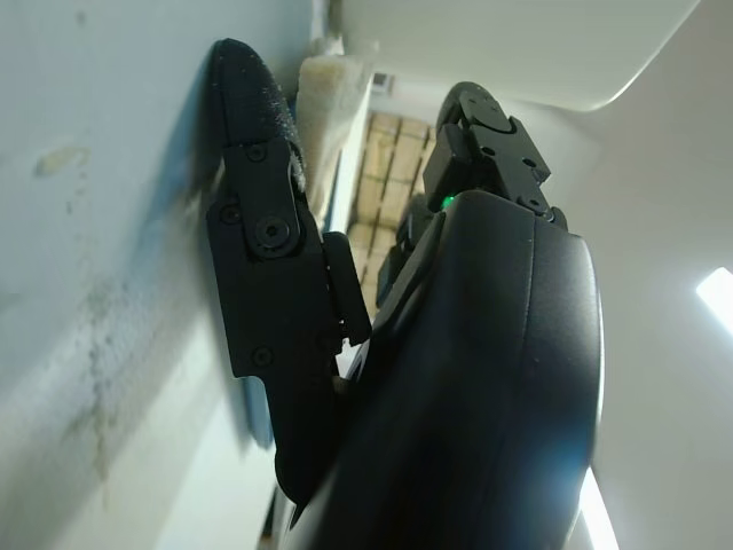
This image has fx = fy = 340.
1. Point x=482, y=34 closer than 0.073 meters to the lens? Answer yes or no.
No
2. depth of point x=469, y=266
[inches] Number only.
2.5
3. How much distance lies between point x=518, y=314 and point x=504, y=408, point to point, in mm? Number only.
16
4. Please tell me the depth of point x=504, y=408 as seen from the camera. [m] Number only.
0.055
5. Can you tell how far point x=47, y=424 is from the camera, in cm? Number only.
5.7
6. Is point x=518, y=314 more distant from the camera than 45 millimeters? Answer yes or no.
Yes
